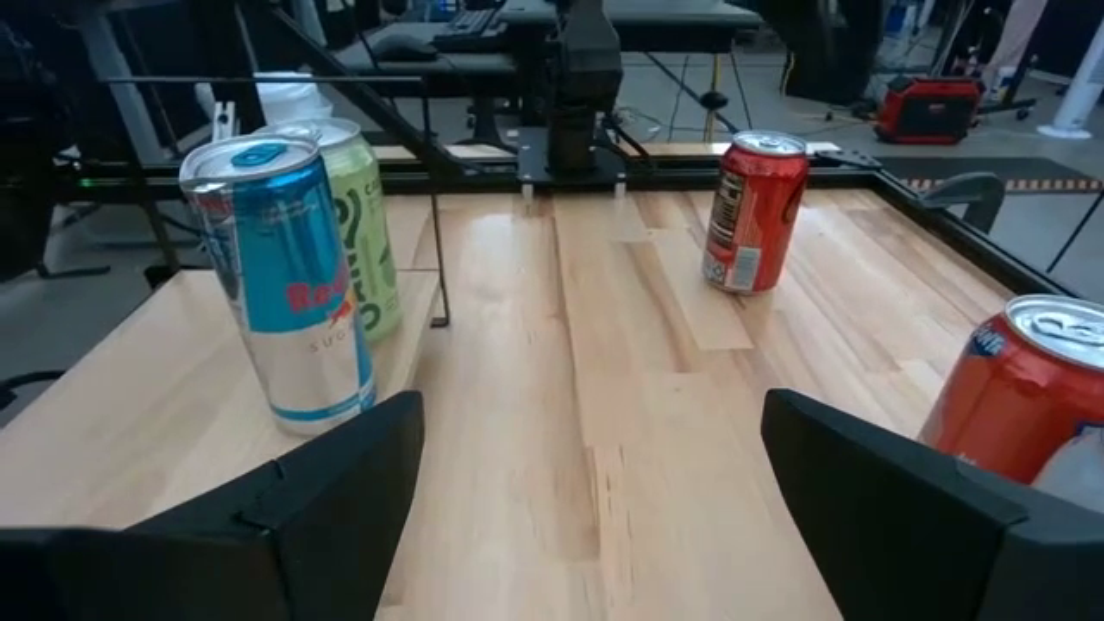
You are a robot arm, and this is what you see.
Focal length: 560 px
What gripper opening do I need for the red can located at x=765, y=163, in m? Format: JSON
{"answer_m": 0.062}
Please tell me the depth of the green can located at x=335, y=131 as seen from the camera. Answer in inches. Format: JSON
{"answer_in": 11.2}
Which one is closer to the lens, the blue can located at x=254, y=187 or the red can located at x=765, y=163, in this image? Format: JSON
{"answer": "blue can"}
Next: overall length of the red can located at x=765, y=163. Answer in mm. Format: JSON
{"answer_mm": 127}
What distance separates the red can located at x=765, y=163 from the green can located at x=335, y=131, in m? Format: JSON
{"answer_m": 0.296}
